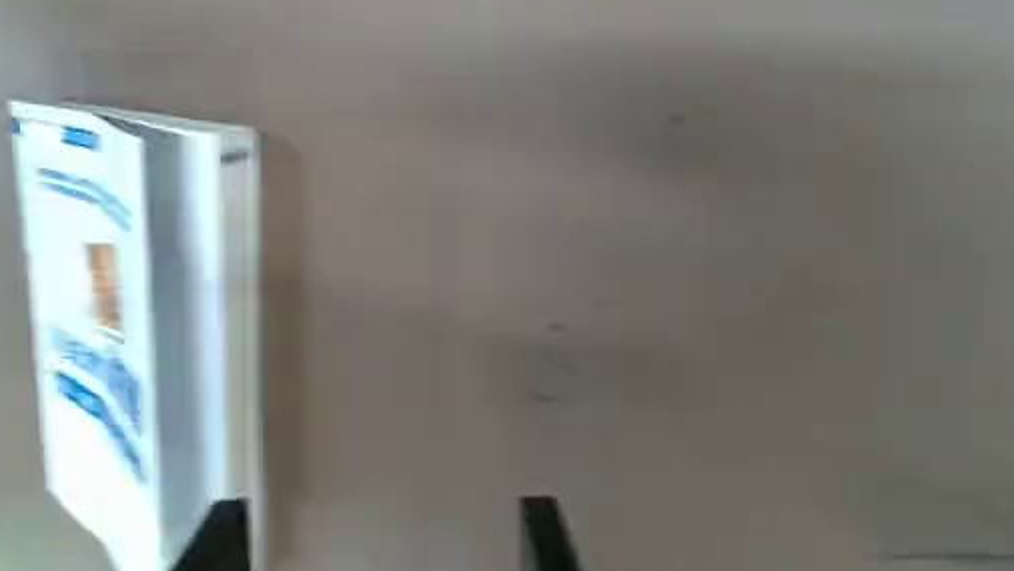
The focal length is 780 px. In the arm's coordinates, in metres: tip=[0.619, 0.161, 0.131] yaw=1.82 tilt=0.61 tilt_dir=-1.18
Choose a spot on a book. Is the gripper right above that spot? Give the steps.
Book: at (127, 329)
Going straight down, the gripper lands at: (628, 351)
Gap right in the picture ≈ -0.220 m
Gap up in the picture ≈ -0.018 m (measured parallel to the ground, though from here the point appears above the landing spot)
Picture right, in the arm's axes = (cos(yaw), sin(yaw)) = (cos(1.82), sin(1.82)) = (-0.247, 0.969)
Picture up, in the arm's axes = (-sin(yaw), cos(yaw)) = (-0.969, -0.247)
Move = gap right × picture right + gap up × picture up = -0.220 × (-0.247, 0.969) + (-0.018) × (-0.969, -0.247) = (0.072, -0.209) m
Target = tip + move = (0.619, 0.161) + (0.072, -0.209) = (0.691, -0.048) m
Distance to move = √(0.072² + (-0.209)²) = 0.221 m
Lined up (within 0.02 m)? 0.221 ≥ 0.02, so no
